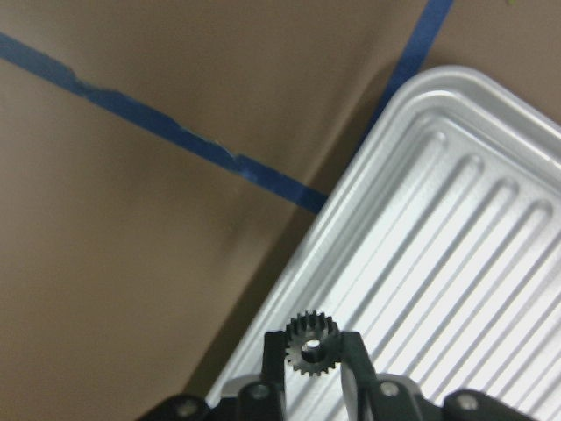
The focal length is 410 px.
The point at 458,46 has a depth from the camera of 7 inches.
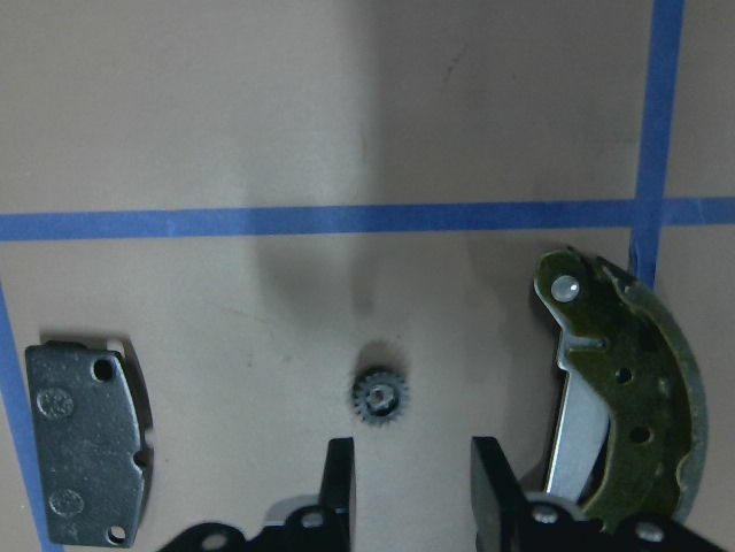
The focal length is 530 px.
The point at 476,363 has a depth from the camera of 8 inches.
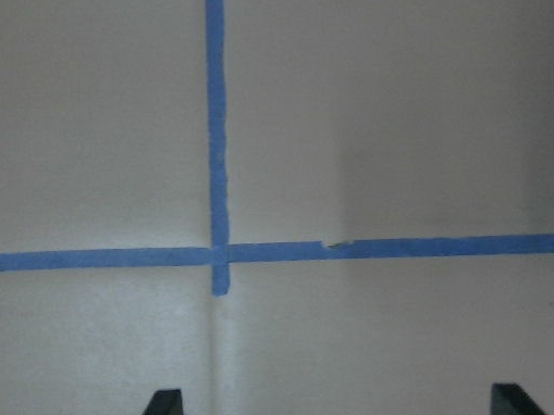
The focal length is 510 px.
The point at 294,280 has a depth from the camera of 11 inches.
